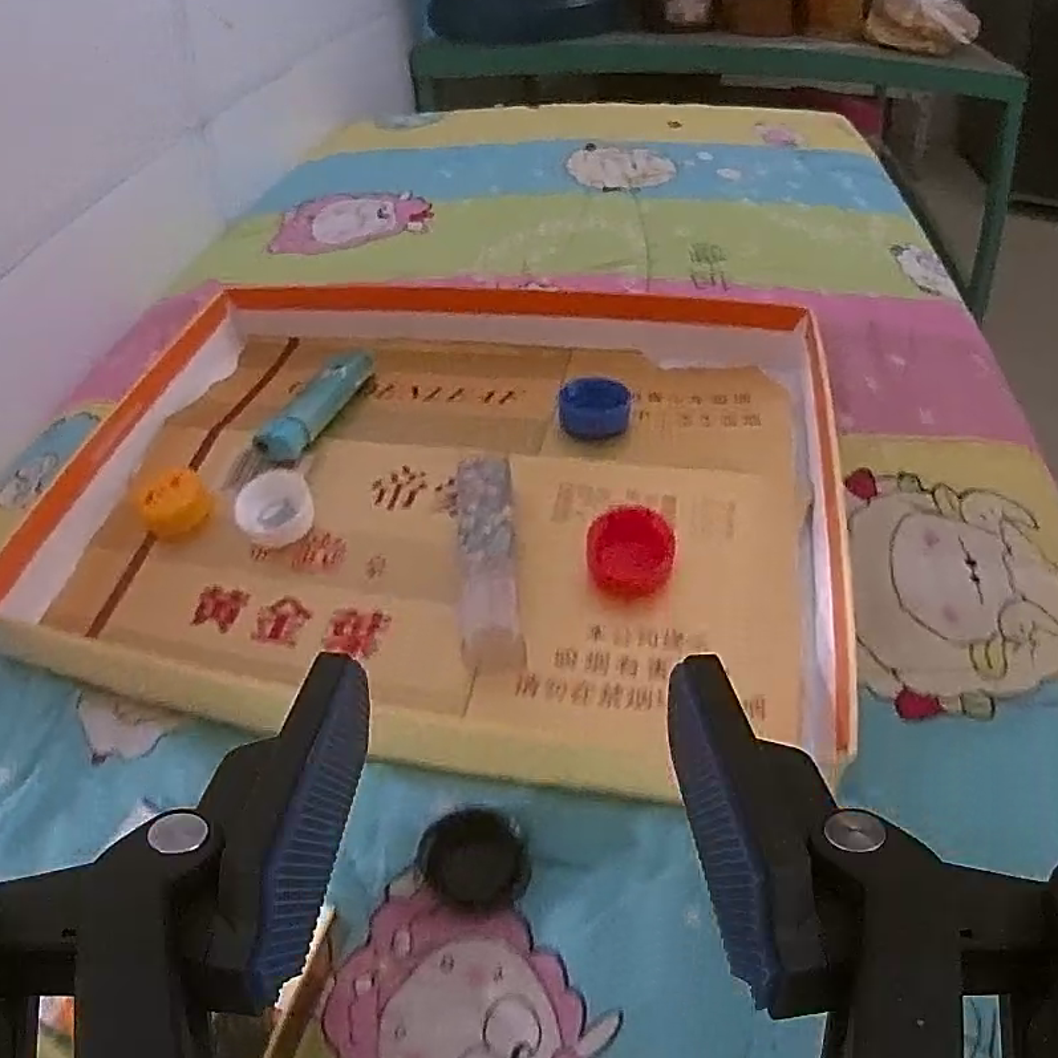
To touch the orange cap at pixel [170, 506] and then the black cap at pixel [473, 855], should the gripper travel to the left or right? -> Right.
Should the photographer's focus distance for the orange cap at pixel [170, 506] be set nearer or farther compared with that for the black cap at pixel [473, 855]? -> Farther.
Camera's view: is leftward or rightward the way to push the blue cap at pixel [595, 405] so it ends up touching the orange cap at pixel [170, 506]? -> Leftward.
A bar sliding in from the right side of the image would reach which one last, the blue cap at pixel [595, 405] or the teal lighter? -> The teal lighter.
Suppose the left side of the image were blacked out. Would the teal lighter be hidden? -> Yes.
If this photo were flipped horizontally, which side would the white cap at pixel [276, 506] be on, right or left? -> Right.
